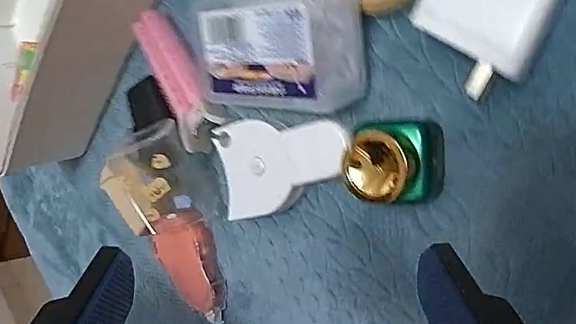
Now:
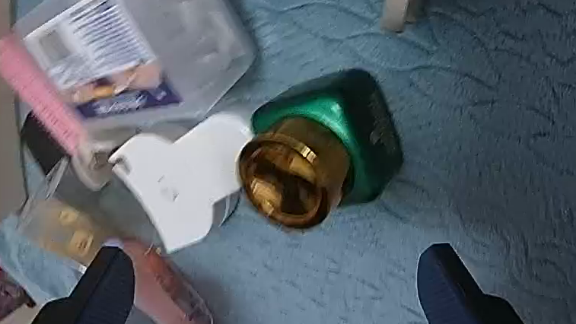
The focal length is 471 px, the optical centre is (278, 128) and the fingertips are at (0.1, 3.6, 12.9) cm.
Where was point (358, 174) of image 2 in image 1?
[418, 181]
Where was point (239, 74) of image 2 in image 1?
[352, 99]
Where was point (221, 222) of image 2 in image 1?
[290, 203]
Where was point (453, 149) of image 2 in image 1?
[475, 187]
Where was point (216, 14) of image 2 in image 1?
[351, 54]
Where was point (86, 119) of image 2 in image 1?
[215, 92]
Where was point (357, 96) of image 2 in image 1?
[432, 132]
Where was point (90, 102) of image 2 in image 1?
[232, 79]
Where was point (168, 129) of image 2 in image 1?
[284, 119]
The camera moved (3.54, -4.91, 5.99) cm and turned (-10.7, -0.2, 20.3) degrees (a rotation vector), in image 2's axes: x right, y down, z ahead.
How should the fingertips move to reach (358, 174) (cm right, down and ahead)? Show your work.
Same point in image 1: (418, 181)
Lens distortion: small
Without the rotation = (418, 181) rotated by (10.7, 0.2, -20.3) degrees = (415, 42)
Disparity in y = 42 - 174 = -132 px
Pixels from centre = 42 - 128 = -86 px
Depth = (focal length × move down - pixels from centre × move ahead) / disparity = (471 × (-4.91) - (-86) × 5.99) / (-132) = (-2312.61 - (-515.14)) / (-132) = -1797.47 / (-132) = 13.6 cm
Right of the camera = (x - centre x) × depth / focal length = (358 - 278) × 13.6 / 471 = 2.3 cm
Down from the camera = (y - centre y) × depth / focal length = (174 - 128) × 13.6 / 471 = 1.3 cm
From the fingertips = (right, down, depth) - fingertips = (2.3, 1.3, 13.6) - (0.1, 3.6, 12.9) = (2.2, -2.3, 0.7) cm
If I closed now, would that point be between the fingertips? no
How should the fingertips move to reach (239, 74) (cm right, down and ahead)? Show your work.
Same point in image 1: (352, 99)
Lens distortion: small
Without the rotation = (352, 99) rotated by (10.7, 0.2, -20.3) degrees = (325, -15)
Disparity in y = -15 - 74 = -89 px
Pixels from centre = -15 - 128 = -143 px
Depth = (focal length × move down - pixels from centre × move ahead) / disparity = (471 × (-4.91) - (-143) × 5.99) / (-89) = (-2312.61 - (-856.57)) / (-89) = -1456.04 / (-89) = 16.4 cm
Right of the camera = (x - centre x) × depth / focal length = (239 - 278) × 16.4 / 471 = -1.4 cm
Down from the camera = (y - centre y) × depth / focal length = (74 - 128) × 16.4 / 471 = -1.9 cm
From the fingertips = (right, down, depth) - fingertips = (-1.4, -1.9, 16.4) - (0.1, 3.6, 12.9) = (-1.5, -5.5, 3.5) cm
If I closed now, would that point be between the fingertips? no
